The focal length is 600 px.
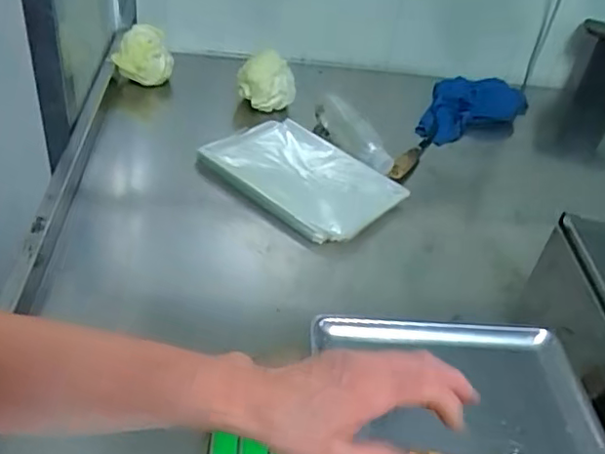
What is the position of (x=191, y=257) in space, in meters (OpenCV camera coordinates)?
(-0.263, 0.072, 1.403)

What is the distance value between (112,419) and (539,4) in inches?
45.59

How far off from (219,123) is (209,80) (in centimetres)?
9.5

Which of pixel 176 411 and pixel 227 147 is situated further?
pixel 227 147

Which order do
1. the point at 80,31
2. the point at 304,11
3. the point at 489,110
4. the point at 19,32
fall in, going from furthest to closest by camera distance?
the point at 304,11 > the point at 489,110 > the point at 80,31 > the point at 19,32

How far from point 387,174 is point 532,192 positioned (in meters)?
0.434

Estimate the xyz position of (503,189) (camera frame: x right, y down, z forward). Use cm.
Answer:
(38.9, -7.2, 117.6)

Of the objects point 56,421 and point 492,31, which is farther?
point 492,31

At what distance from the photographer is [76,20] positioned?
96.7cm

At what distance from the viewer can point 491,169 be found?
3.775ft

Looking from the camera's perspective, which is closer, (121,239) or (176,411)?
(176,411)

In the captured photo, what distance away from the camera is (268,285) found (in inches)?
54.51

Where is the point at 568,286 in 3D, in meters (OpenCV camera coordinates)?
(0.314, 0.070, 0.718)

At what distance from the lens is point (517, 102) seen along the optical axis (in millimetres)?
1131

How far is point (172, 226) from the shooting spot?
1.376m

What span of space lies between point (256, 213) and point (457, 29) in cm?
90.6

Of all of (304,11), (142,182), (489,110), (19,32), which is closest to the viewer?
(19,32)

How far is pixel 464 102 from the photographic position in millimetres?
1084

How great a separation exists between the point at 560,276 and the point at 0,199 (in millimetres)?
854

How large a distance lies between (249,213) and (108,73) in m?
0.389

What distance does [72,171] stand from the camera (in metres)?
1.007

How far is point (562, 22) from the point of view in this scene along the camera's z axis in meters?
1.224

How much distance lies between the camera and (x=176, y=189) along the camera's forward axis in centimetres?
133.9
